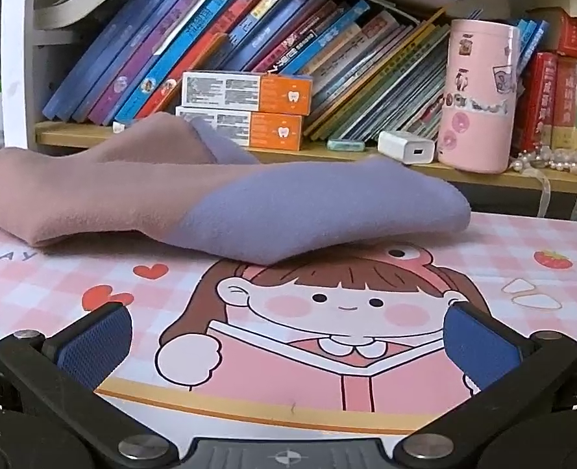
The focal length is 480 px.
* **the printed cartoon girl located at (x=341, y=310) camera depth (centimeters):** 30.6
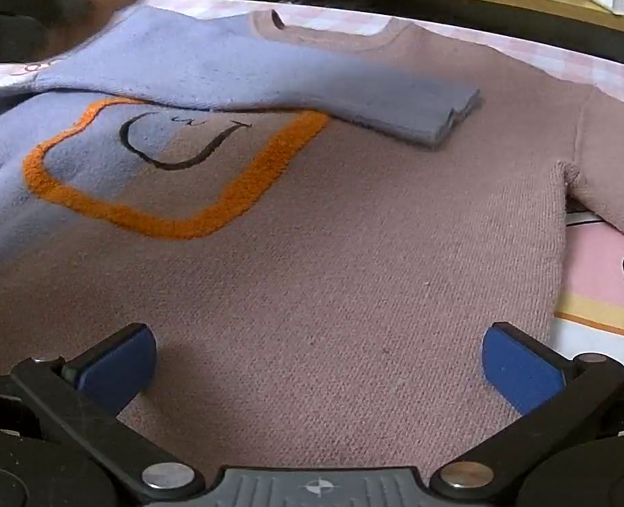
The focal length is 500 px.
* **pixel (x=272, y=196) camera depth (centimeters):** 21.7
